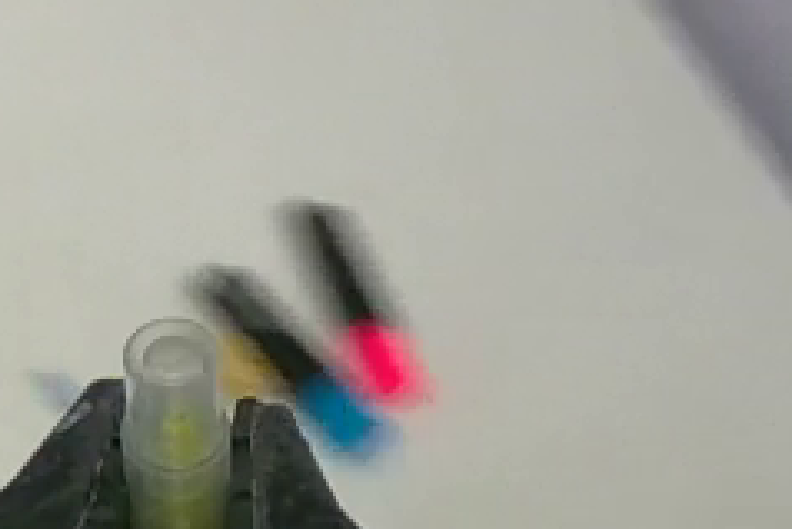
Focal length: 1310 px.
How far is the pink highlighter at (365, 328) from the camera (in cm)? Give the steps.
Physical size ≈ 10.9 cm
Opposite edges: (311, 204), (400, 405)
Apparent size = √((400 - 311)² + (405 - 204)²) = 220 px
Distance = focal length × physical size / apparent size = 1310 × 10.9 / 220 = 64.9 cm
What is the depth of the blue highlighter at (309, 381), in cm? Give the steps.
Physical size ≈ 10.9 cm
Opposite edges: (209, 271), (372, 451)
Apparent size = √((372 - 209)² + (451 - 271)²) = 243 px
Distance = focal length × physical size / apparent size = 1310 × 10.9 / 243 = 58.8 cm
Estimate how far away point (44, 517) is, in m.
0.103
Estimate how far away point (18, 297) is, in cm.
56.6
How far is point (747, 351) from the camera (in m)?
0.703
